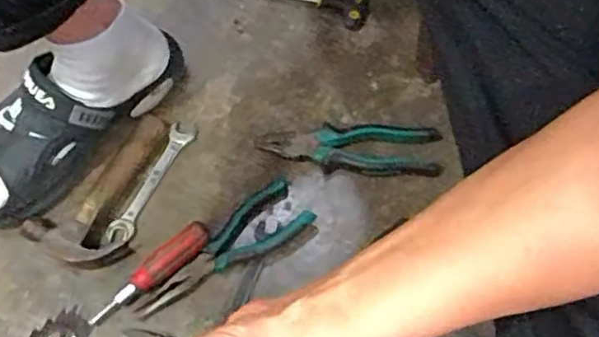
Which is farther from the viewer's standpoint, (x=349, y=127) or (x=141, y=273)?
(x=349, y=127)

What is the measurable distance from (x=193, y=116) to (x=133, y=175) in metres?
0.094

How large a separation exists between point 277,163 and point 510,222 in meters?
0.447

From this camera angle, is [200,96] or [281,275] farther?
[200,96]

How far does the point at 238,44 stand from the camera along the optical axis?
2.533ft

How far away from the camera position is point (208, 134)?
2.367ft

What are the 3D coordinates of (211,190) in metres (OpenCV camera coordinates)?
(-0.094, 0.024, 0.706)

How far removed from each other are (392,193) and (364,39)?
0.667 feet

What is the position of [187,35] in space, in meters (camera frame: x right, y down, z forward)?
(-0.133, -0.160, 0.781)

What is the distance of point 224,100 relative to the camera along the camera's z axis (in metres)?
0.739

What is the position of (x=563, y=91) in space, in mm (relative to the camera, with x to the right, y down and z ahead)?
(160, -46, 371)

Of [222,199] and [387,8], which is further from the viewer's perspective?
[387,8]

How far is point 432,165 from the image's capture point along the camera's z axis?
67.9cm

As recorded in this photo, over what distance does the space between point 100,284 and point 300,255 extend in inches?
7.87

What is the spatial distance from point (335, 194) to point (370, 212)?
0.139 ft

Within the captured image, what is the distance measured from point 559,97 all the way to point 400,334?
18.0 cm

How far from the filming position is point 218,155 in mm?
716

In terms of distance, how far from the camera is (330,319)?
0.296 m

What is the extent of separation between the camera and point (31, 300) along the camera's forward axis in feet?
2.218

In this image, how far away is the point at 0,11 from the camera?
20.59 inches

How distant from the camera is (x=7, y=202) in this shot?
658 millimetres
